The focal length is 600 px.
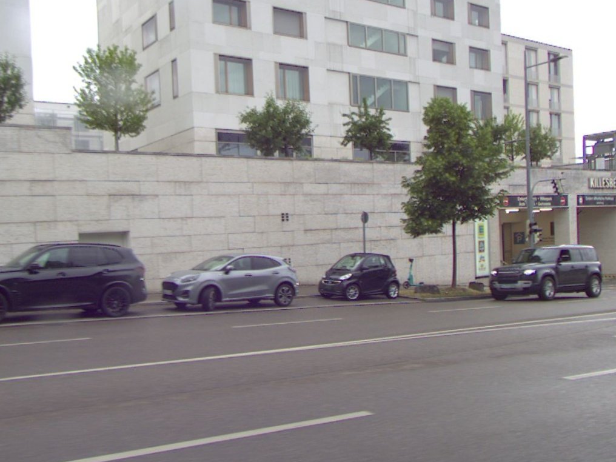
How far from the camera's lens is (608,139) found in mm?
46960

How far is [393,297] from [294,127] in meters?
10.4

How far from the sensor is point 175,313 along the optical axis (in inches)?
571

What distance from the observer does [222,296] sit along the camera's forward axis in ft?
53.8

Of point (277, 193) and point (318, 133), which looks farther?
point (318, 133)

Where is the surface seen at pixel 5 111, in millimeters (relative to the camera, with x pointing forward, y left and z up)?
(23652, 12647, 4826)

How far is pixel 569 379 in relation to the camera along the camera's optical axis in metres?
7.26

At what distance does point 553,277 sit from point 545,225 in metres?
32.6

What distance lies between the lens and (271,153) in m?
27.4

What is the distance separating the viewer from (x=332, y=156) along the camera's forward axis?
2876 cm

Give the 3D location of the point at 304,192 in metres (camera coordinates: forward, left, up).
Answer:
(27.69, 0.25, 1.70)

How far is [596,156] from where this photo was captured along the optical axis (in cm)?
4757

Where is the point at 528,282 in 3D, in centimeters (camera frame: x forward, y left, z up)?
(2139, -737, -171)

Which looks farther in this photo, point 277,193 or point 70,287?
point 277,193

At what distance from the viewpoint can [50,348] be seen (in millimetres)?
8518

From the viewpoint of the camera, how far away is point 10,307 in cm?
1255

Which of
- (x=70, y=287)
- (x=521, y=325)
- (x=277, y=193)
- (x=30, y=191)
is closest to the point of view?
(x=521, y=325)

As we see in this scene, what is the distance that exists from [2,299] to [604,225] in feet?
146

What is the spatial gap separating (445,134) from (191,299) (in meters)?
12.5

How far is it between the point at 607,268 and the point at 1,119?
42712 mm

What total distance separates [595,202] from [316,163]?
92.3 ft

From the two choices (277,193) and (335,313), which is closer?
(335,313)

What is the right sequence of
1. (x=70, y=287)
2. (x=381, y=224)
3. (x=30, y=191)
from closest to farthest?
(x=70, y=287) < (x=30, y=191) < (x=381, y=224)
